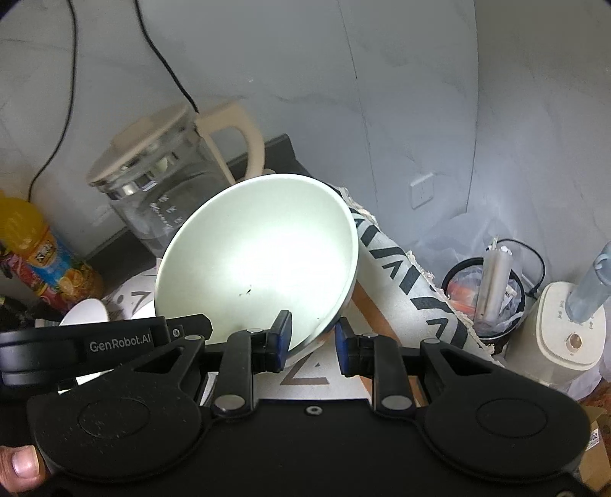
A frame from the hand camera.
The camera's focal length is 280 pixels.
Question: ok so the point at (512, 286) and the point at (364, 393), which one is further away from the camera in this shot
Answer: point at (512, 286)

Question: ok so the point at (223, 278) and the point at (166, 172), which one is further away from the camera in this shot
Answer: point at (166, 172)

Question: ok so the point at (471, 341) and the point at (196, 81), which one is further away from the camera in this shot
Answer: point at (196, 81)

Question: distance from the point at (223, 278) to the point at (151, 143) (inches)? No need to be exact. Just the number.
Answer: 6

Question: how about the point at (151, 143), is it farther than 4 inches from the camera
Yes or no?
Answer: yes

